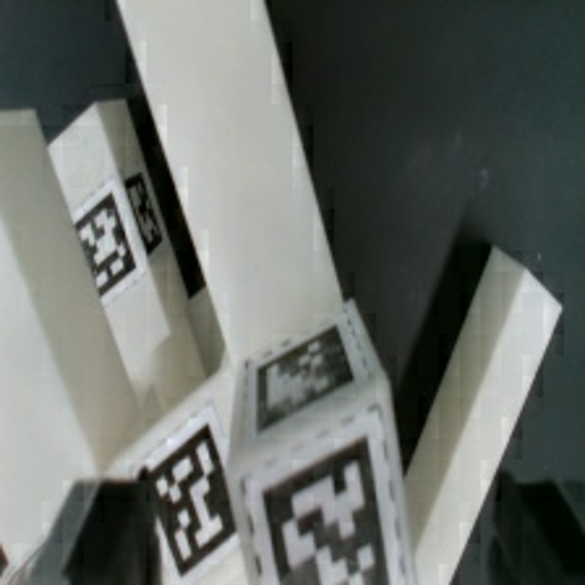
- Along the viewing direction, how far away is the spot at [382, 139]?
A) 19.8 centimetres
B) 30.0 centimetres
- A
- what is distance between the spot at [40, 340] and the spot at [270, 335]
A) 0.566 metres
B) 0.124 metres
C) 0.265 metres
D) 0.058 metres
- D
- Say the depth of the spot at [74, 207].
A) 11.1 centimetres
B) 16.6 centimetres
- B
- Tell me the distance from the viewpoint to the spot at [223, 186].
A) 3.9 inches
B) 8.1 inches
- A
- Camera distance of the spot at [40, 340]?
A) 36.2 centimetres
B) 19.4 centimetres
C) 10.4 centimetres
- C
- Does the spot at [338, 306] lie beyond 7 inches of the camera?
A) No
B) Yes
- A
